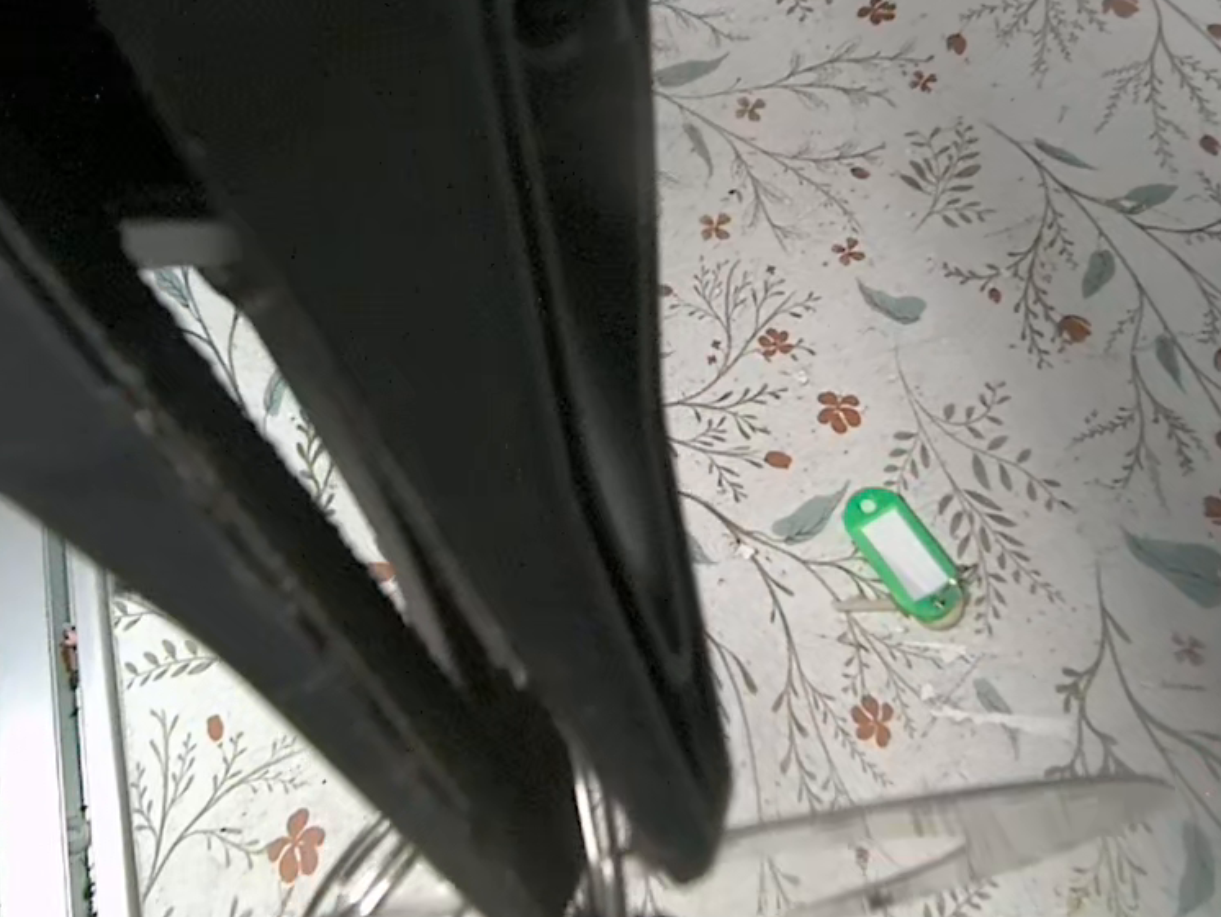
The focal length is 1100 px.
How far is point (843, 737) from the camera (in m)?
0.346
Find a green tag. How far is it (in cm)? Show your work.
Position in the image: (912, 565)
Endpoints: (858, 492), (952, 621)
Apparent size = √((952 - 858)² + (621 - 492)²) = 160 px
Real size ≈ 5.0 cm
Depth = focal length · real size / apparent size = 1100 · 5.0 / 160 = 34.4 cm
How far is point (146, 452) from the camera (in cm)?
7.1
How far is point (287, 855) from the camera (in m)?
0.347
